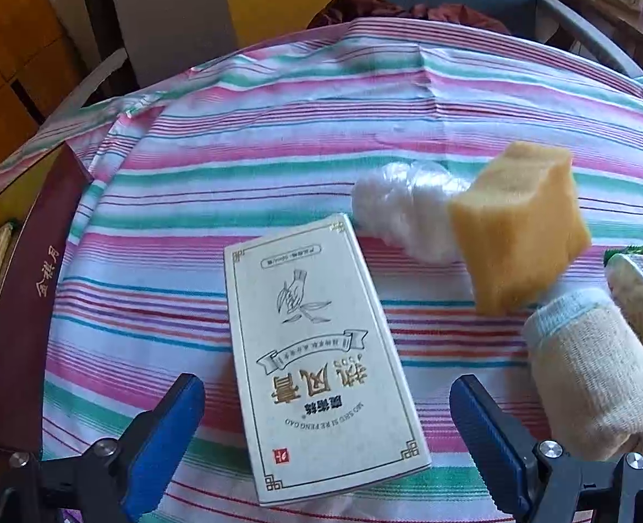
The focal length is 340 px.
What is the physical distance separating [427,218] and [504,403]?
92mm

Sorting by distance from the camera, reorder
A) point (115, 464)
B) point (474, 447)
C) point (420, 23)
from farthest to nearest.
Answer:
1. point (420, 23)
2. point (474, 447)
3. point (115, 464)

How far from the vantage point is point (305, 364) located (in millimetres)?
102

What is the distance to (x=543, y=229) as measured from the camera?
119 mm

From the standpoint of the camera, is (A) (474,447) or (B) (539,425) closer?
(A) (474,447)

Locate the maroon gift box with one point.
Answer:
(29, 316)

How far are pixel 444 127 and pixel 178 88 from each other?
284 millimetres

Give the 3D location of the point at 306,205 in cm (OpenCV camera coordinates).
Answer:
(-0.9, -3.4, 20.4)

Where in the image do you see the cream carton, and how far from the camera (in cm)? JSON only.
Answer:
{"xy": [320, 360], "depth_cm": 10.2}

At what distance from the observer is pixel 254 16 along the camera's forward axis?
2.215ft

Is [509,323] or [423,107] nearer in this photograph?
[509,323]

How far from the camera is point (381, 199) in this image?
0.166 meters

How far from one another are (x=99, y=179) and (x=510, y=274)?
0.348 m

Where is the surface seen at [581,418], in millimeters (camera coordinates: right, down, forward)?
(95, 55, 86)

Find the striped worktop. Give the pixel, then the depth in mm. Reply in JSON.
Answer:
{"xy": [274, 162], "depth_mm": 233}

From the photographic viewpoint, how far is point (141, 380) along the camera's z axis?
15.8 centimetres

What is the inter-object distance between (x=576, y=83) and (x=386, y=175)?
28.6 cm

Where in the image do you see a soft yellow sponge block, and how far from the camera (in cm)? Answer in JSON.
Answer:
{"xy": [521, 222], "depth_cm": 11.5}

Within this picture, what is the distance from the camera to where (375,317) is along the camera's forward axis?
106mm

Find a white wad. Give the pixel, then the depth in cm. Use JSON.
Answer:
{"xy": [400, 217], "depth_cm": 15.9}

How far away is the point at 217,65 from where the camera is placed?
0.322m

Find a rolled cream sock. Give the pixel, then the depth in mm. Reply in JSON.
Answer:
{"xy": [593, 371], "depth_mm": 89}

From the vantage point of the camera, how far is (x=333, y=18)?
0.446 m
